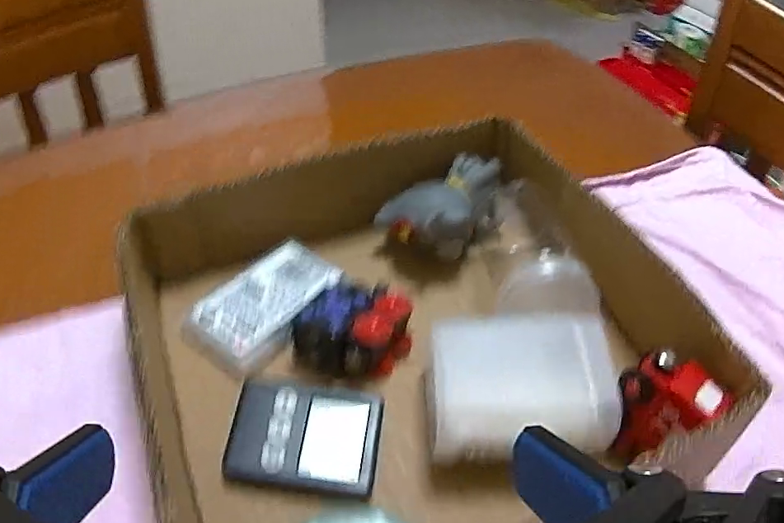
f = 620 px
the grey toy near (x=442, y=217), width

Side to side, the width of the grey toy near (x=442, y=217) is about 0.042 m.

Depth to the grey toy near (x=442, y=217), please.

Measured from the camera, the grey toy near (x=442, y=217) is 0.335 m away.

